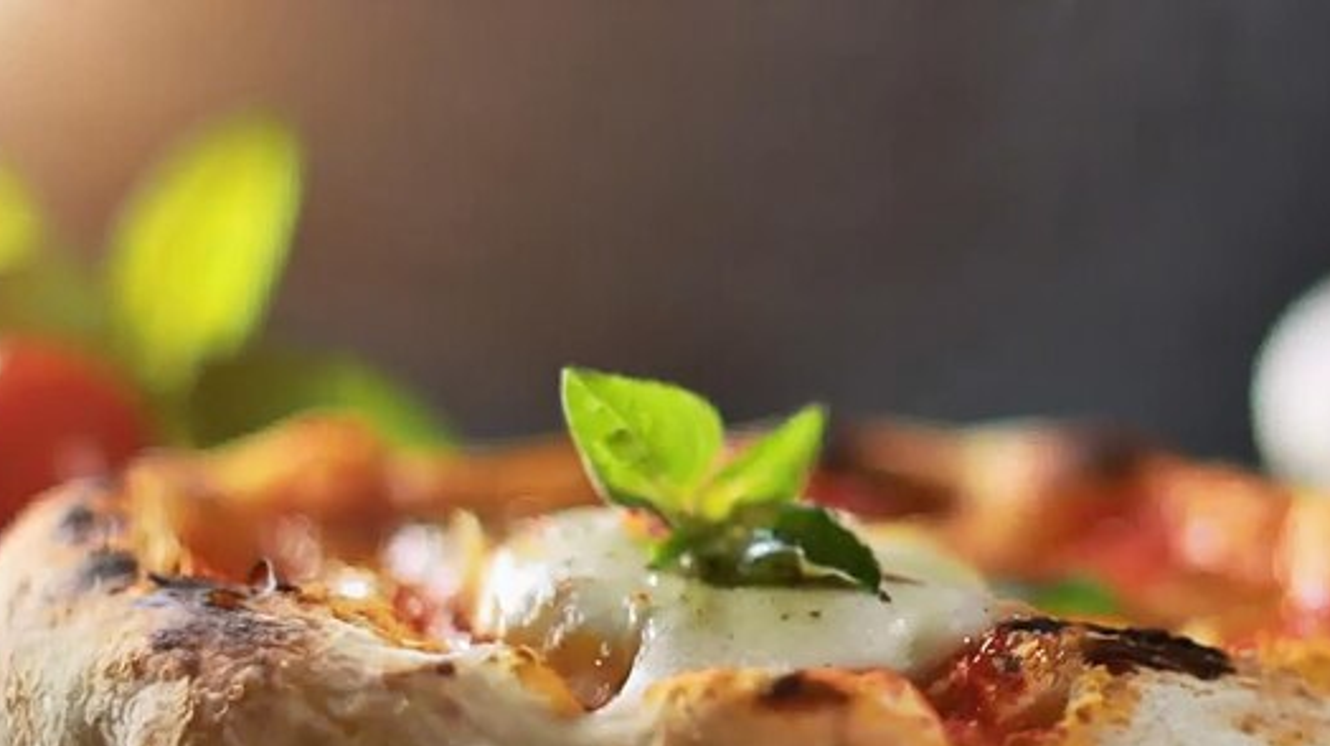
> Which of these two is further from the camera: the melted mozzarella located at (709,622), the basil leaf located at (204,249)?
The basil leaf.
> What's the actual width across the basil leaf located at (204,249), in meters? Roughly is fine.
Approximately 0.04 meters.
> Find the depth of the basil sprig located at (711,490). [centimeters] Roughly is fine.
Approximately 60 centimeters.
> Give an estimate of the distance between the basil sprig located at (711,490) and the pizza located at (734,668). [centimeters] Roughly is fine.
Approximately 4 centimeters.
